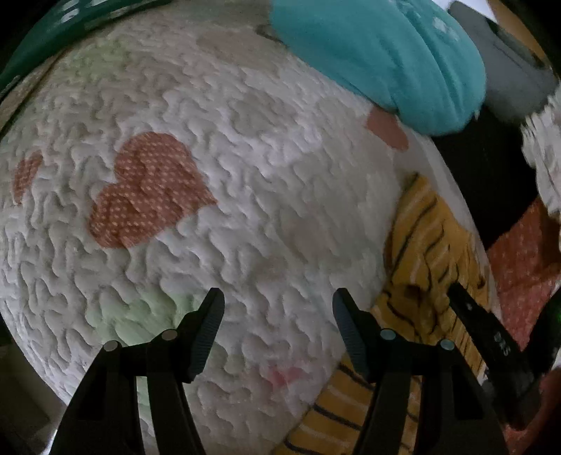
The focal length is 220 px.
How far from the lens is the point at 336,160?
0.663 ft

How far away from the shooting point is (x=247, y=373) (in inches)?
4.77

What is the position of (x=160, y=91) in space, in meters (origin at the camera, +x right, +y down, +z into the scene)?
(-0.098, -0.120, 0.129)

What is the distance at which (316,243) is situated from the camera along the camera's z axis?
0.17 m

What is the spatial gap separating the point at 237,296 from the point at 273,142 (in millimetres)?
126

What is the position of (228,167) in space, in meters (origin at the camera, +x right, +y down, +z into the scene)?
(-0.037, -0.050, 0.149)

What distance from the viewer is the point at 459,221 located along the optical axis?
330mm

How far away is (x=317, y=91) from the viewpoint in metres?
0.21

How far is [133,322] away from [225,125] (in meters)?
0.16

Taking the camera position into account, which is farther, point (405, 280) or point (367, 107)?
point (367, 107)

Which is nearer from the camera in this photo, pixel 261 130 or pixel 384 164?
pixel 261 130

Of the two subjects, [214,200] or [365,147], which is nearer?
[214,200]

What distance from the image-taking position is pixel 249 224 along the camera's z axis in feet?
0.49

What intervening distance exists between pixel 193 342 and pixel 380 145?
29.3 centimetres

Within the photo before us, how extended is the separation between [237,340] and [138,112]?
0.18 meters

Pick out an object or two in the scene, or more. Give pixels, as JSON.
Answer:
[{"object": "teal garment", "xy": [385, 52]}, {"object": "orange dotted cloth", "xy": [526, 265]}, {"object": "dark bar", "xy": [491, 339]}]

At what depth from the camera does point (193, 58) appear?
0.479 feet

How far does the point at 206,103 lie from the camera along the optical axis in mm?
148
